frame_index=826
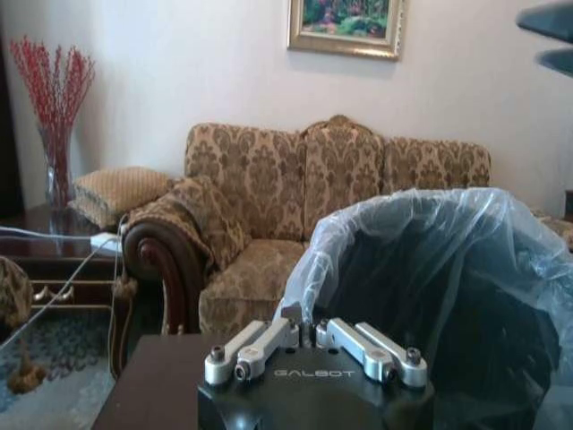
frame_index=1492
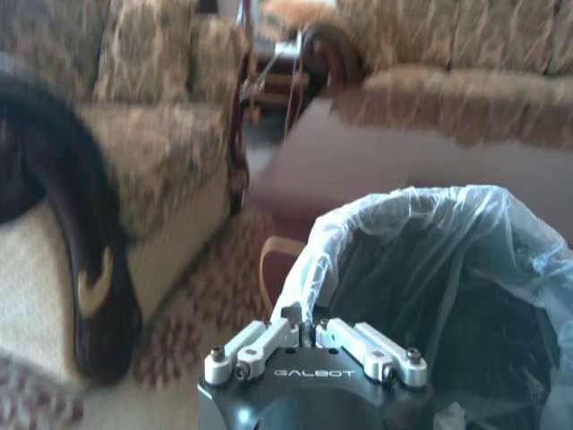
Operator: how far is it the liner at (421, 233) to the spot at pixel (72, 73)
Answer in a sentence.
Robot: A straight line from the liner at (421, 233) to the spot at pixel (72, 73) would be 1.40 m long.
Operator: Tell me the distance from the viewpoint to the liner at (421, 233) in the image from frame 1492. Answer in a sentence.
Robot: The distance from the camera to the liner at (421, 233) in the image from frame 1492 comes out to 0.28 m.
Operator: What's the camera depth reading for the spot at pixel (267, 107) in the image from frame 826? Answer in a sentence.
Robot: Looking through the camera, the spot at pixel (267, 107) in the image from frame 826 is about 2.06 m away.
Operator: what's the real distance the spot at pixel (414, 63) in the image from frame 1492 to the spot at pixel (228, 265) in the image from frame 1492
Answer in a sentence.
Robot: A string stretched from the spot at pixel (414, 63) in the image from frame 1492 to the spot at pixel (228, 265) in the image from frame 1492 would measure 1.60 m.
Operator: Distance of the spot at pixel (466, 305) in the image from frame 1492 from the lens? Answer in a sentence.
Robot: The camera is separated from the spot at pixel (466, 305) in the image from frame 1492 by 0.29 m.
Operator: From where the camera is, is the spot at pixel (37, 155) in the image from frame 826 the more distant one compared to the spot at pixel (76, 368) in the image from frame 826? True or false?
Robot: True.
